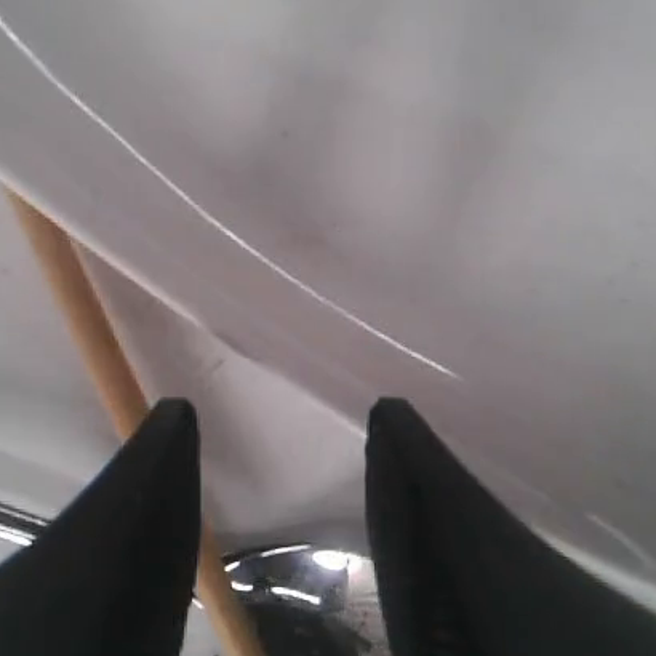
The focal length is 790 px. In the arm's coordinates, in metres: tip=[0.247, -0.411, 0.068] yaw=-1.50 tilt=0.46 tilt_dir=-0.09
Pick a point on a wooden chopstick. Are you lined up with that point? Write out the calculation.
Wooden chopstick: at (76, 306)
Spot straight below the gripper: (267, 426)
Error right in the image ≈ -0.036 m
Error up in the image ≈ 0.024 m
Image right, in the arm's axes = (cos(yaw), sin(yaw)) = (cos(-1.50), sin(-1.50)) = (0.071, -0.997)
Image up, in the arm's axes = (-sin(yaw), cos(yaw)) = (0.997, 0.071)
Move = error right * image right + error up * image up = -0.036 * (0.071, -0.997) + 0.024 * (0.997, 0.071) = (0.021, 0.038) m
New position = tip + move = (0.247, -0.411) + (0.021, 0.038) = (0.268, -0.373) m
Length of the move = sqrt(0.021^2 + 0.038^2) = 0.043 m
Lined up (within 0.02 m)? 0.043 >= 0.02, so no
